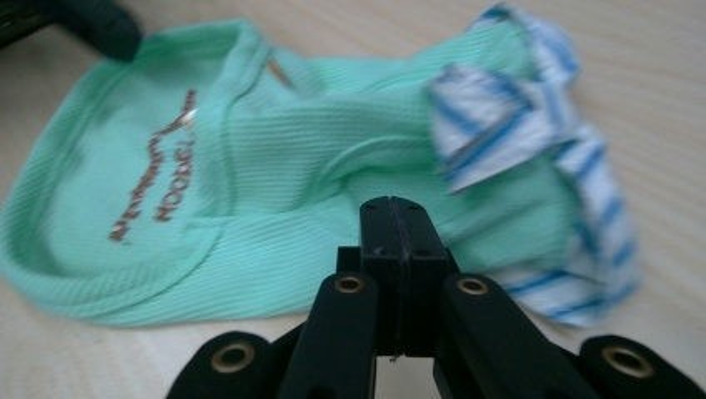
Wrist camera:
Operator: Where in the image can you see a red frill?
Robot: not visible
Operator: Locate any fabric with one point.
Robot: (x=275, y=167)
